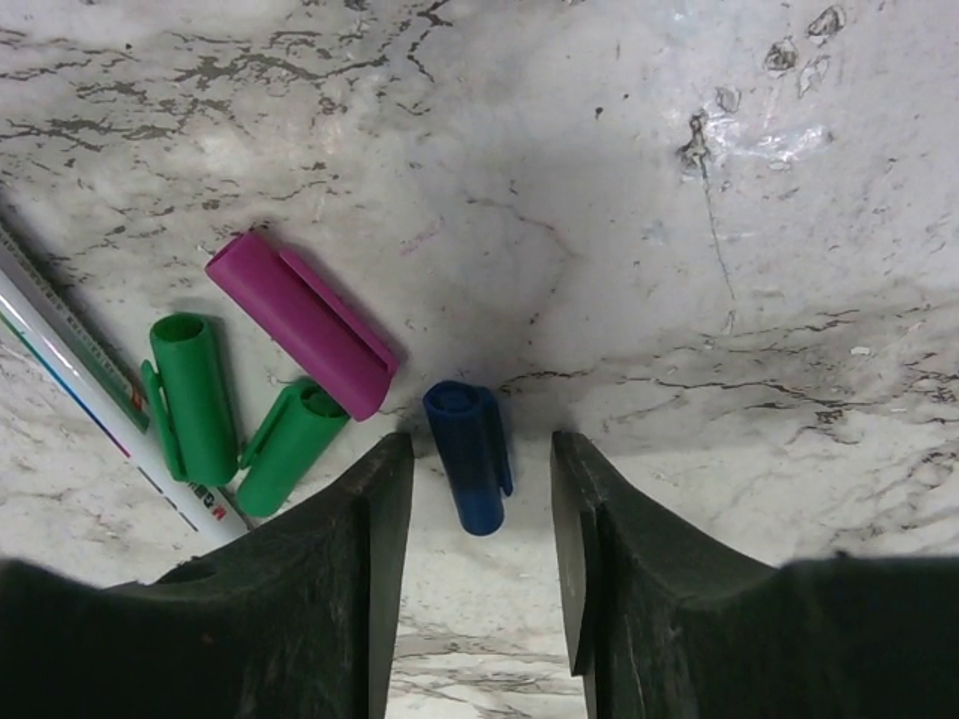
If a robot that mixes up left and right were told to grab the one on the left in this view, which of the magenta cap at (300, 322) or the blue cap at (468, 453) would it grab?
the blue cap
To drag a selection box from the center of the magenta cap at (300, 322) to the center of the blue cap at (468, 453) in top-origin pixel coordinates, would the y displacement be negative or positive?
positive
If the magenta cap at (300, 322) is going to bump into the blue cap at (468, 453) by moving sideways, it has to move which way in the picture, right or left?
right
